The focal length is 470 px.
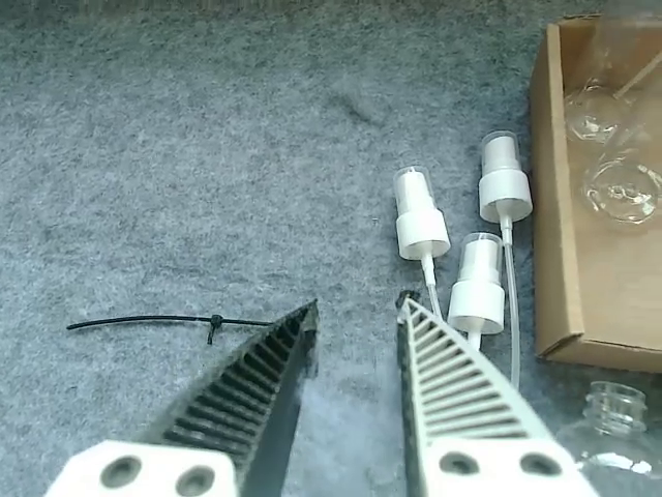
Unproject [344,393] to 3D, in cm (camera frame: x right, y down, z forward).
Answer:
(0.6, 6.3, 20.3)

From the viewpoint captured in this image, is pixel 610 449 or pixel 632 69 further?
pixel 632 69

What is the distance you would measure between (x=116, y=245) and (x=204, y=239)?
0.048m

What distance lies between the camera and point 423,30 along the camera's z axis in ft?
0.922

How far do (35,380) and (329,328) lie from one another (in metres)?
0.142

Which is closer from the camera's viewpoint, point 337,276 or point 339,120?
point 337,276

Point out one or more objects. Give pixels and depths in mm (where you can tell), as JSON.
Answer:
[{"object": "cardboard box", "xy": [554, 206], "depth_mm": 189}, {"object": "thin black cable tie", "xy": [155, 318]}]

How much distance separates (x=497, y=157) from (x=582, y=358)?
0.315 feet

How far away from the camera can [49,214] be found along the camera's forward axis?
260 mm

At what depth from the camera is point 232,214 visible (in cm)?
24.6

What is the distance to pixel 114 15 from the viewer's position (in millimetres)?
319

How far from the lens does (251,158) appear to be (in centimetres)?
25.9

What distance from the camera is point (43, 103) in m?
0.294

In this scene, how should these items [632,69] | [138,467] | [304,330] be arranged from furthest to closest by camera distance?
[632,69] → [304,330] → [138,467]

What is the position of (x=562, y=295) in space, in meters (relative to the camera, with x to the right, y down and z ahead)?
(0.085, 0.018, 0.173)

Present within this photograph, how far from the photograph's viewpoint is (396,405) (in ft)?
0.652

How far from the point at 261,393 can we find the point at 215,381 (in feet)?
0.033

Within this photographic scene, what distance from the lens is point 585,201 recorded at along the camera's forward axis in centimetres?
22.4
